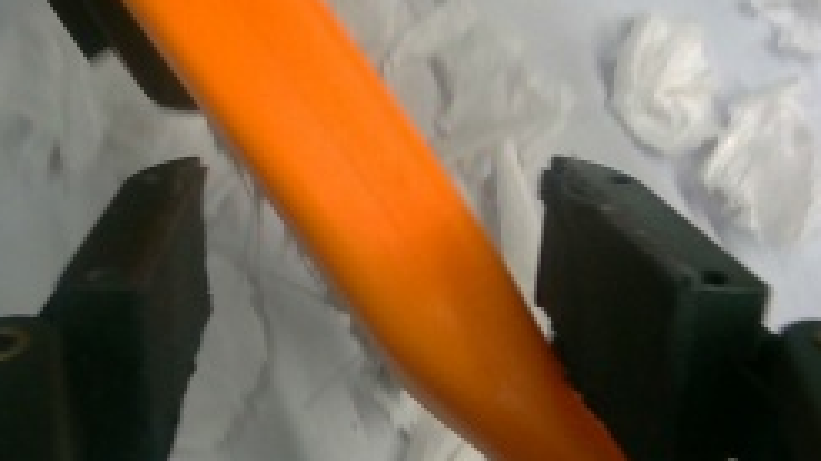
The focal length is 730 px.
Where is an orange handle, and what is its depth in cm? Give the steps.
Location: (278, 78)
Edge pixels: (292, 223), (411, 131)
Size in pixels = √((411 − 292)² + (223 − 131)²) = 150 px
Real size ≈ 1.8 cm
Distance from the camera = focal length × real size ÷ size in pixels = 730 × 1.8 ÷ 150 = 8.8 cm
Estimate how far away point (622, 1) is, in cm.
23.9
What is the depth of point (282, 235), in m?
0.198
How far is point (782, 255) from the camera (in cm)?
21.8
